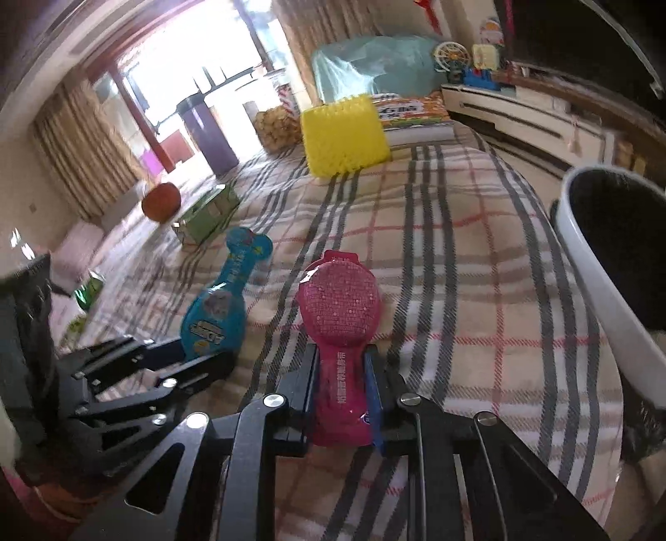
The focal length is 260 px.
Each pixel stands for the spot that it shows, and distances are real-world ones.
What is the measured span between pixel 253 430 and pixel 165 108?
4211mm

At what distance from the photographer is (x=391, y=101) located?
333 mm

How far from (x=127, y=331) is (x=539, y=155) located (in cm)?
164.3

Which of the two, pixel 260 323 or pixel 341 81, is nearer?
pixel 260 323

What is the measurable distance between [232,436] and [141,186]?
2.493 m

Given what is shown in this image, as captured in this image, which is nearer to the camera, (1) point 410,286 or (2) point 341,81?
(1) point 410,286

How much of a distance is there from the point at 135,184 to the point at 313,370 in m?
2.621

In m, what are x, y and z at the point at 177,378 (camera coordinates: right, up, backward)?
(-0.090, -0.052, -0.117)

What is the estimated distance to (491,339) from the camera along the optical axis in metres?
0.105

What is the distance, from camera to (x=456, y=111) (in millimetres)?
1282

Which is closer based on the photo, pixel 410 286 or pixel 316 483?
pixel 316 483

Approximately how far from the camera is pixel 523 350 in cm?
9.3

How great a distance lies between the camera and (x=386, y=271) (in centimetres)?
15.4

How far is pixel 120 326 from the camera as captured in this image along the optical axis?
24.3cm

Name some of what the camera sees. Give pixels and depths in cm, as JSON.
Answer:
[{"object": "pink pin-shaped wrapper", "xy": [339, 316], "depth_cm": 12.1}]

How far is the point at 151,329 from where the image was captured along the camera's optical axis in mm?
211

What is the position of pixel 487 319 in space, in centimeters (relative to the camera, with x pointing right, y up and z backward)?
(7.4, -1.7, -11.2)

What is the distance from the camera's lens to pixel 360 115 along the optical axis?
0.203 meters
